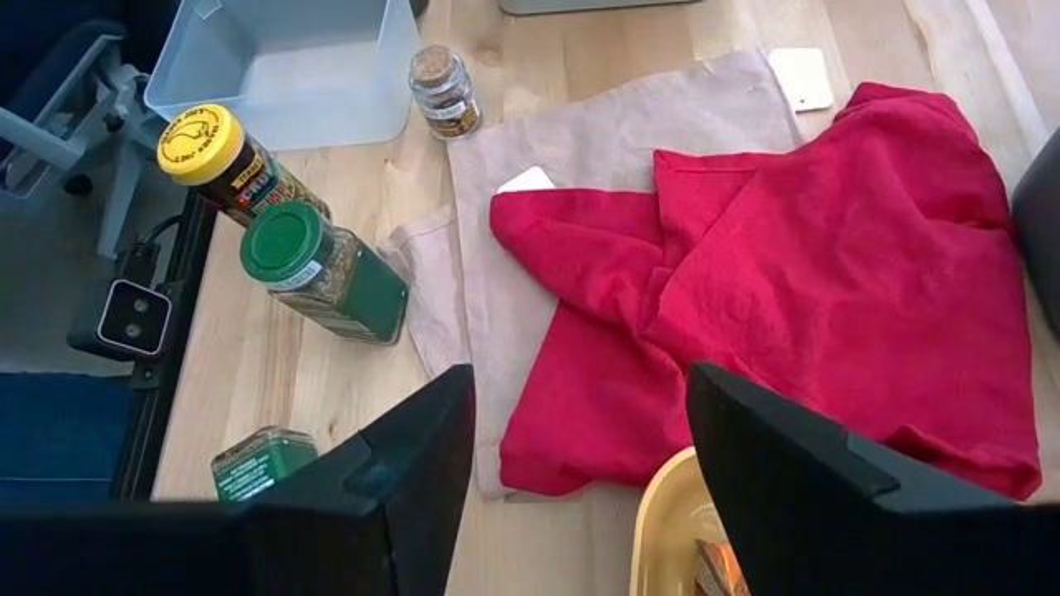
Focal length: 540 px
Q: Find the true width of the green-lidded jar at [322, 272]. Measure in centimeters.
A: Looks like 5.0 centimeters.
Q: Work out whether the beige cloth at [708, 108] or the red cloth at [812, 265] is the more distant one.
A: The more distant is the beige cloth.
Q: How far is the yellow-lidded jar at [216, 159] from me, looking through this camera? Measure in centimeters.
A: Depth: 29.8 centimeters.
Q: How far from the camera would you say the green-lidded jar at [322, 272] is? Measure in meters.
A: Close to 0.267 meters.
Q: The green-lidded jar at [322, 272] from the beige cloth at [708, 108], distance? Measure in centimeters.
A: It comes to 27.0 centimeters.
